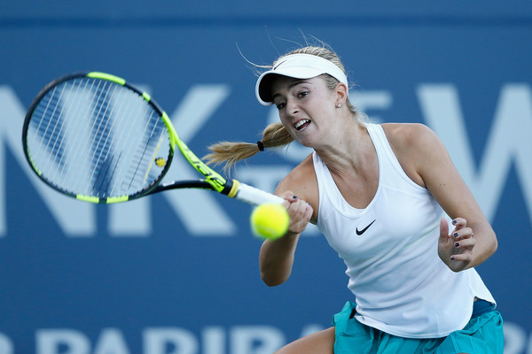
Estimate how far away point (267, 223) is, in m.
10.53
